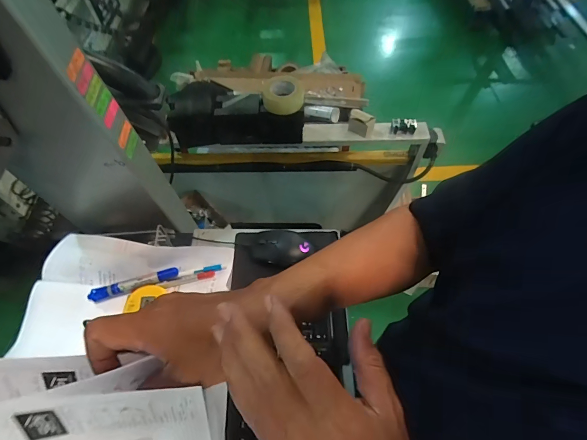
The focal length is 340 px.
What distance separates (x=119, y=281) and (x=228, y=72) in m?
1.12

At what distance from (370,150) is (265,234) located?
2.805 feet

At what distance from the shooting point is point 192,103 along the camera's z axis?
112.1 cm

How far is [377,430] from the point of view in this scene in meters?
0.20

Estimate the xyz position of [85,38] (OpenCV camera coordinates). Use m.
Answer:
(-1.439, -1.258, 2.312)

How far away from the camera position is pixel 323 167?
1.33m

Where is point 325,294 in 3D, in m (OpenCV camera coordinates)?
(0.028, 0.067, 0.302)

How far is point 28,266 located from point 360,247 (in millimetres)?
2200

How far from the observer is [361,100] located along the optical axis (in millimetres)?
1277

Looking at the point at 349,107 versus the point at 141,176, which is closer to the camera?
the point at 141,176

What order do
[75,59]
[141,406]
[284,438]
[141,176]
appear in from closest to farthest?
1. [284,438]
2. [141,406]
3. [75,59]
4. [141,176]

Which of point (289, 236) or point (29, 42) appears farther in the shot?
point (289, 236)

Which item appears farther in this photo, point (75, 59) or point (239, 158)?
point (239, 158)

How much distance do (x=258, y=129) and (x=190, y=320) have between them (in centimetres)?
94.3

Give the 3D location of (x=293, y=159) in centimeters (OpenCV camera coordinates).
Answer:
(0.0, -24.2, 133.7)

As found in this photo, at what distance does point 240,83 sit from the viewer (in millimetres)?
1402

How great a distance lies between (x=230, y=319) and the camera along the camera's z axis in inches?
8.84

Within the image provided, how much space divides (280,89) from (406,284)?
0.89 meters

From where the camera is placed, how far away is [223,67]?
1.42 metres

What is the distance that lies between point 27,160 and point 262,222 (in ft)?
4.35

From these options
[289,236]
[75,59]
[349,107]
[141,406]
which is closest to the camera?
[141,406]

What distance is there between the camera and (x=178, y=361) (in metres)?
0.24

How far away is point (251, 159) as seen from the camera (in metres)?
1.34
